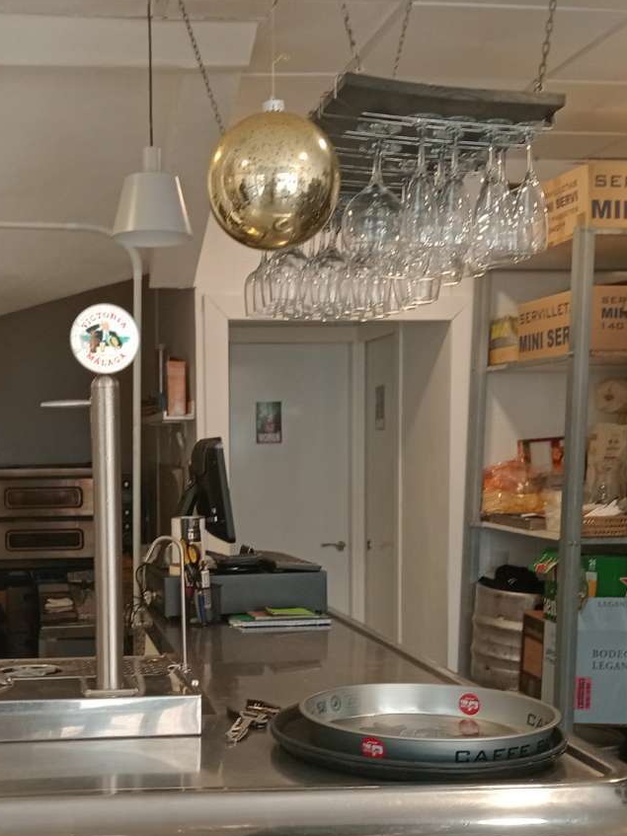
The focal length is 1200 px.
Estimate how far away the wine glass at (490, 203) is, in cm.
188.9
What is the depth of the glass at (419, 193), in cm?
187.6
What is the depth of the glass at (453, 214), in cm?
188.2
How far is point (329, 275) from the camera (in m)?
2.63
